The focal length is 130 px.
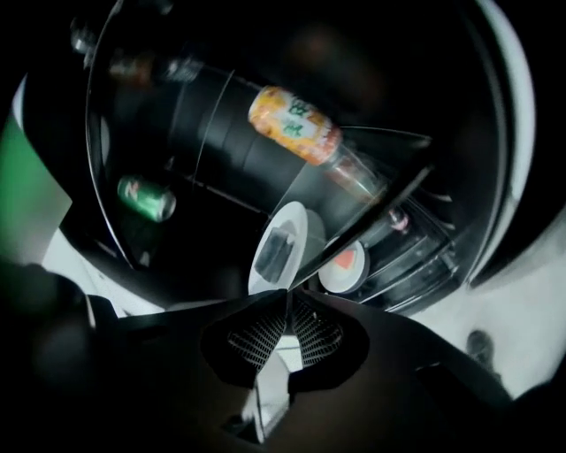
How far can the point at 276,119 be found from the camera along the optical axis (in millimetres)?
123

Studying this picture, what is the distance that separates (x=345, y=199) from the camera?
302 mm

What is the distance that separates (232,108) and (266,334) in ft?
1.187

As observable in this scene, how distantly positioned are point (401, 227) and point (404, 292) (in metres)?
0.291

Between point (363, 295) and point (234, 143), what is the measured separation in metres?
0.435

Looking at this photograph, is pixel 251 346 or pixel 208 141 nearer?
pixel 251 346

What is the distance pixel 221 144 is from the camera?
26.0 cm

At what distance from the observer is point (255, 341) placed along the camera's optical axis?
0.067 m

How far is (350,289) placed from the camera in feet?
0.867

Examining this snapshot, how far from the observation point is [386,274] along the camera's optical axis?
1.234 ft

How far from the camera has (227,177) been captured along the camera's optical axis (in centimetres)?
31.4

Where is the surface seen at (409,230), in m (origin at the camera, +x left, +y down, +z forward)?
(-0.377, 0.014, 0.336)

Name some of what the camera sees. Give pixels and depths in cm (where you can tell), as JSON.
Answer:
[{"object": "small round tub", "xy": [342, 264], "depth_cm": 29.8}, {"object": "white plate", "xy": [302, 229]}, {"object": "orange-labelled bottle", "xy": [294, 126], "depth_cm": 12.7}, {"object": "glass shelf", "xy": [379, 177]}, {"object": "dark fridge", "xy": [221, 150], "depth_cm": 26.9}, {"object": "green can", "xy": [146, 197]}]

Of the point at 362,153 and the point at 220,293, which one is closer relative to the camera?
the point at 362,153

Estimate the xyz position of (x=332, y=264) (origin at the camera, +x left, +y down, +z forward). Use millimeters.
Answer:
(-115, 102, 333)

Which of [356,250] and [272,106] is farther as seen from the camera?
[356,250]

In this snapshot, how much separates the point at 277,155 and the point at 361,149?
0.195 m

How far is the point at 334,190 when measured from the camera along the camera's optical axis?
284mm
